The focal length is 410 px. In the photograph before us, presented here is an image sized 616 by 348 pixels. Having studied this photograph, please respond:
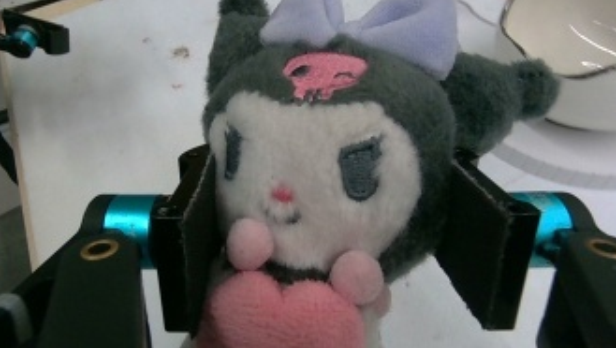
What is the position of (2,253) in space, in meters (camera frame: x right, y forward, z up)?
(-0.271, 0.345, -0.071)

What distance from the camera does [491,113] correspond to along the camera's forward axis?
88 millimetres

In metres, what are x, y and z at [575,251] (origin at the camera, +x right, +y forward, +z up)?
(0.042, 0.067, -0.012)

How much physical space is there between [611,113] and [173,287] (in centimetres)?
29.0

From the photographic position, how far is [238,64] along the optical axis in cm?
8.6

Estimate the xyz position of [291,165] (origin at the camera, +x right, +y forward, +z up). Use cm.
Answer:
(-0.3, 7.3, 0.2)

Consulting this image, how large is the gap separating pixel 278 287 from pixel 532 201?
5.1 cm

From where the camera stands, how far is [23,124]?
35.6cm

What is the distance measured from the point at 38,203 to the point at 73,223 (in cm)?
4.2

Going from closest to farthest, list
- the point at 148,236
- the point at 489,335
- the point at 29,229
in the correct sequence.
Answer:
the point at 148,236
the point at 489,335
the point at 29,229

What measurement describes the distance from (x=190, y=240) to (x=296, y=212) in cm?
2.0

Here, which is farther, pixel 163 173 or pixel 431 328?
pixel 163 173

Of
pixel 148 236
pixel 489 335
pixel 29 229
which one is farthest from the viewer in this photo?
pixel 29 229

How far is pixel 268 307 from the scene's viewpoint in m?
0.071

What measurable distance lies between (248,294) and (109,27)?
0.481m

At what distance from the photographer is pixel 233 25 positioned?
9.4cm

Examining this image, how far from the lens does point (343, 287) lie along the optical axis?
7.3 cm

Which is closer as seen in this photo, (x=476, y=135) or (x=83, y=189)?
(x=476, y=135)

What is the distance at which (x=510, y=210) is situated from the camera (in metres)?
0.071

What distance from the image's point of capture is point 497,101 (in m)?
0.087

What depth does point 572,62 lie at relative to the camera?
0.331 meters
